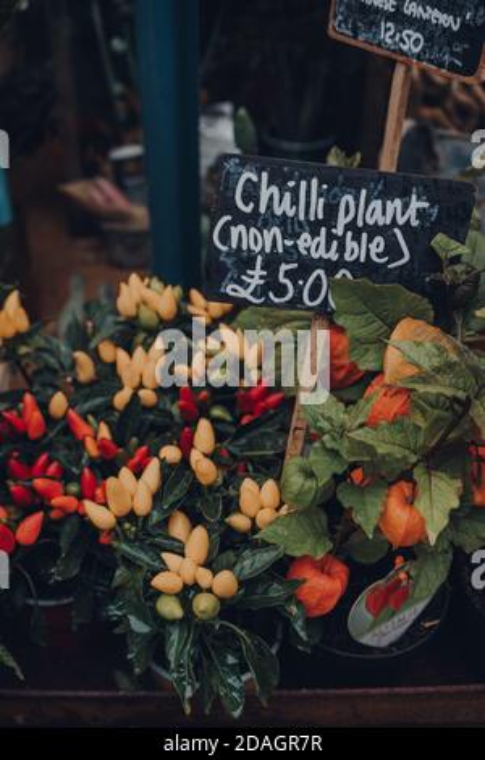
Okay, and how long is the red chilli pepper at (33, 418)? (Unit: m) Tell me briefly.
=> About 0.036 meters, I think.
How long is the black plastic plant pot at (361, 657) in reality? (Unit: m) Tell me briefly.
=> 0.132 meters, roughly.
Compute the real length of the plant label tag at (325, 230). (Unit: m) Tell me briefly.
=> About 0.180 meters.
